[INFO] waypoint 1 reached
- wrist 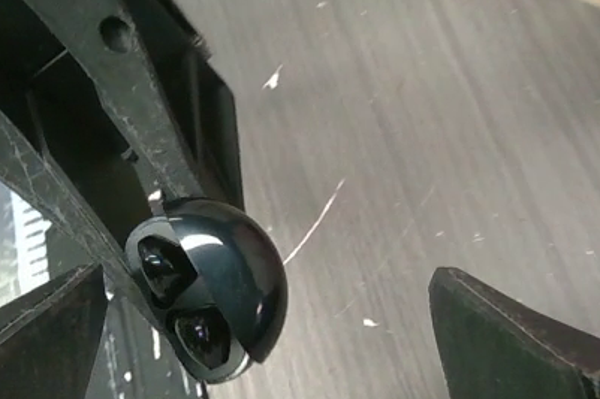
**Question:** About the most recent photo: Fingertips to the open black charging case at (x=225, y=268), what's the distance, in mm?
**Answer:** 16 millimeters

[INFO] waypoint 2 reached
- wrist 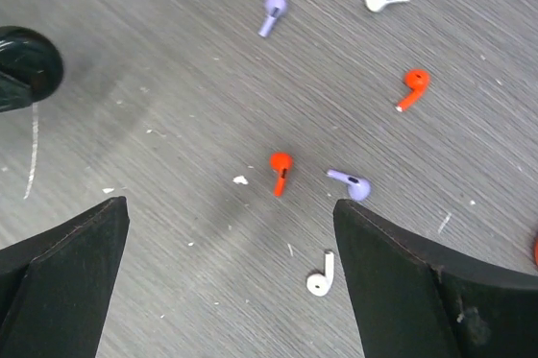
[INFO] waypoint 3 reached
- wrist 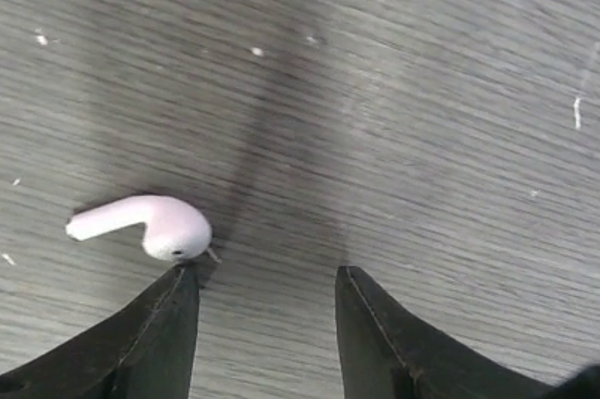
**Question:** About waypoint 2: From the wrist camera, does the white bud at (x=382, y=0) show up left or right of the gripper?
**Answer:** right

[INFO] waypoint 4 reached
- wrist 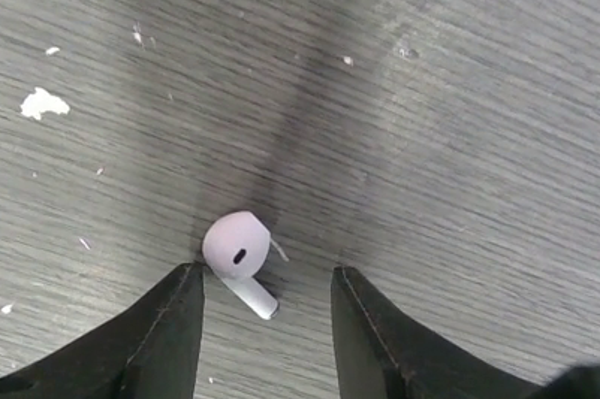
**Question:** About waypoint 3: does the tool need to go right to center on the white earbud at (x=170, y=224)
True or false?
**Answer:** false

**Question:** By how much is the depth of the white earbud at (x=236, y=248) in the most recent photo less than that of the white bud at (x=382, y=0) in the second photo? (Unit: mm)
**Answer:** 131 millimeters

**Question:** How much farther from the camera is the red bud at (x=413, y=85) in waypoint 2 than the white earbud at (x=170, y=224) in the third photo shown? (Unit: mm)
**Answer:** 134 millimeters

